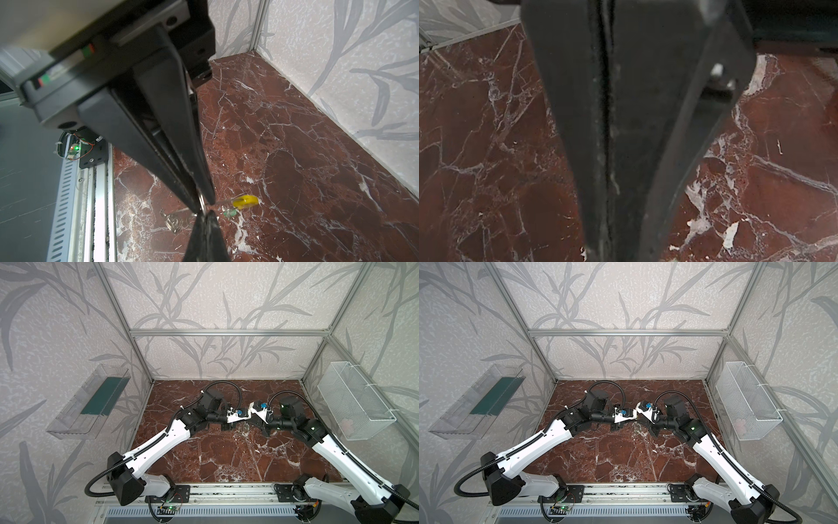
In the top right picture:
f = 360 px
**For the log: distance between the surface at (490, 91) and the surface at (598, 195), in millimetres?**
555 mm

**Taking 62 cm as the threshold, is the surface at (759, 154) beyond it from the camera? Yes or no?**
no

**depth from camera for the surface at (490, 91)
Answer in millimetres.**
591 mm

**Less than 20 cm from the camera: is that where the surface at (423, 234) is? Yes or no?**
no

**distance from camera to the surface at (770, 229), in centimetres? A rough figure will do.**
37 cm

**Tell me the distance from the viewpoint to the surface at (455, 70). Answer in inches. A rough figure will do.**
26 in

